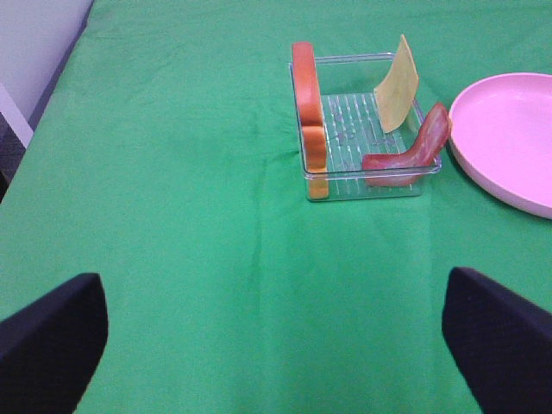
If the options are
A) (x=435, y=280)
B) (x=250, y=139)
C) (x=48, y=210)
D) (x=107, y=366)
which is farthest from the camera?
(x=250, y=139)

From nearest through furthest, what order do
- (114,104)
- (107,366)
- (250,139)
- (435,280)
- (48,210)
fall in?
(107,366)
(435,280)
(48,210)
(250,139)
(114,104)

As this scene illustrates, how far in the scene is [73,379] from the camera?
4.04 inches

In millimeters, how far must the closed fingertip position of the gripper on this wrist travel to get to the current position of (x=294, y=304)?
264

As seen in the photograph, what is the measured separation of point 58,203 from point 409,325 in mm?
369

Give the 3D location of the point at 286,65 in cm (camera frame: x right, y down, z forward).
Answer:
(1.7, -17.1, 59.7)

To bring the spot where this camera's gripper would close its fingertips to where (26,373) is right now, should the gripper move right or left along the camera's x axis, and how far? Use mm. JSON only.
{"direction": "left", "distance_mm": 49}

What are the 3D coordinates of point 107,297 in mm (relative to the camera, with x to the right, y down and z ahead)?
(-150, 98, 385)

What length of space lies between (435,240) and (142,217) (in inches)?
11.49

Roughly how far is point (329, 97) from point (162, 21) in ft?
1.050

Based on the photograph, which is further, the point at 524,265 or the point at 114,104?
the point at 114,104

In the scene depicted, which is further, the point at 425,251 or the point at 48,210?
the point at 48,210

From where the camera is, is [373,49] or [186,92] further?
[373,49]

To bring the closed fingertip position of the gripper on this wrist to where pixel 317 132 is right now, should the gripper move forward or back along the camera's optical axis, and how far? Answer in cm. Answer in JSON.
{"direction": "forward", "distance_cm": 24.5}

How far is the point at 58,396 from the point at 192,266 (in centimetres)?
30.7

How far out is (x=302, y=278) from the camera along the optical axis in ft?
1.280

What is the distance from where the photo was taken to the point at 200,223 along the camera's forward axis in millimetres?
432

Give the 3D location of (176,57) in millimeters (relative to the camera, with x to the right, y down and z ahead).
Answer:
(-142, -189, 619)

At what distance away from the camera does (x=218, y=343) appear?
1.163 feet

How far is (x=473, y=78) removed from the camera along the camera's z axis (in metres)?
0.564

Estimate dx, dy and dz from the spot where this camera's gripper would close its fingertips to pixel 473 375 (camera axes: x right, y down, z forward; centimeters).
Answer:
(5.0, 1.5, -1.3)

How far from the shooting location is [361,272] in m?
0.391

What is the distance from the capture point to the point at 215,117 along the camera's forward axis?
1.750 ft

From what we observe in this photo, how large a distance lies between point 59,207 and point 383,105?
38.6 centimetres

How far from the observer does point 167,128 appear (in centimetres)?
52.5

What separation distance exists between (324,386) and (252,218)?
0.171 m

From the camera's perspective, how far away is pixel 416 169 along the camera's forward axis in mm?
409
